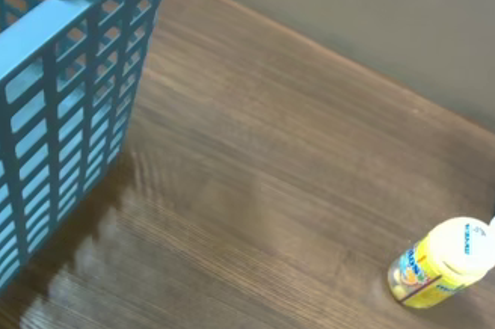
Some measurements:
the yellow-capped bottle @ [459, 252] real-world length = 11 centimetres
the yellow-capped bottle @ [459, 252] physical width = 5 centimetres
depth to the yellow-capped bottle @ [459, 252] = 41 centimetres
